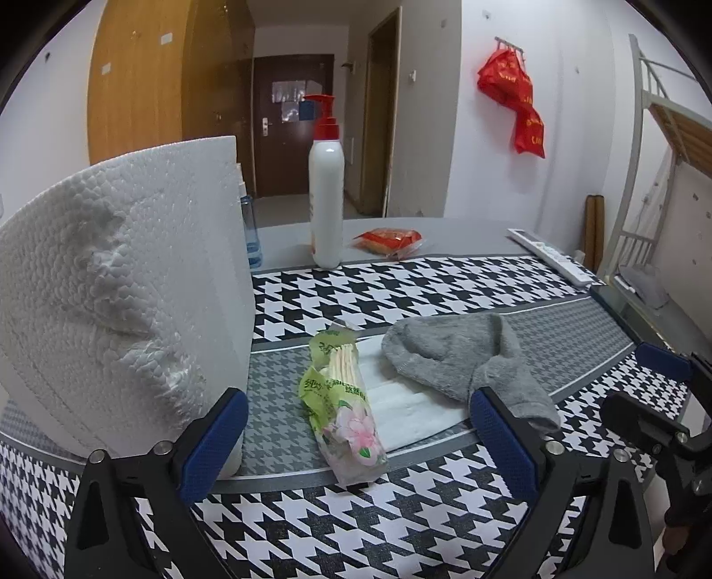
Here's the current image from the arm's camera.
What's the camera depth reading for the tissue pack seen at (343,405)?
0.127 m
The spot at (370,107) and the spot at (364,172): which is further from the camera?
the spot at (364,172)
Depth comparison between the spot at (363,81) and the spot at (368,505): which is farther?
the spot at (363,81)
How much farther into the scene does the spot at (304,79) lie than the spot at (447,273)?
2.206 m
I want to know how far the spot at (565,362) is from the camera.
0.204 m
